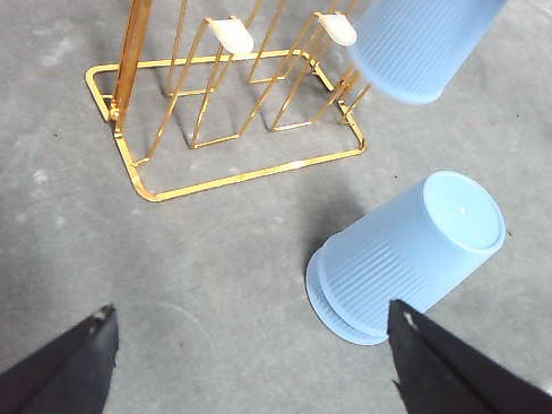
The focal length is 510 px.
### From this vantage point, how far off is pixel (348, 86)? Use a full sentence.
From the look of it, pixel (348, 86) is 52.2cm from the camera.

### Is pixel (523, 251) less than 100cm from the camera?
yes

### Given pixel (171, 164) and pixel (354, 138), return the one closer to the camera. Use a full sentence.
Between pixel (171, 164) and pixel (354, 138), the one that comes first in depth is pixel (171, 164).

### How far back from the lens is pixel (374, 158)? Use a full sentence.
The camera depth at pixel (374, 158) is 49.5cm.

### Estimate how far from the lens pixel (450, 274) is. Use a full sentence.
In camera coordinates, pixel (450, 274) has a depth of 31.0cm.

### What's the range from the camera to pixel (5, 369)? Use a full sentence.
Pixel (5, 369) is at a depth of 28.5cm.

